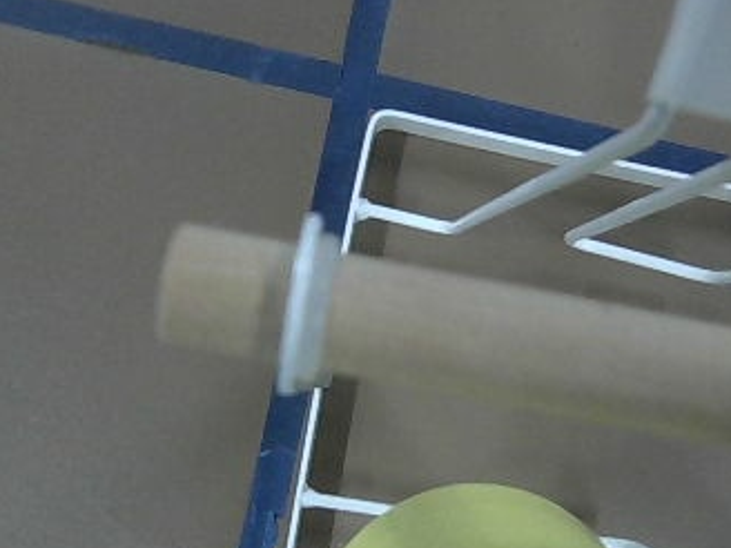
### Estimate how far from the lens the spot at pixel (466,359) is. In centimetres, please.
11.0 centimetres

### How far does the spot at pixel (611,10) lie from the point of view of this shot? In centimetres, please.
29.4 centimetres

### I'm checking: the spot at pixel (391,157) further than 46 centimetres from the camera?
no

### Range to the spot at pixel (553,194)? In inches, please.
11.3 inches

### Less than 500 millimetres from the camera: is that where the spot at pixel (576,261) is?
yes

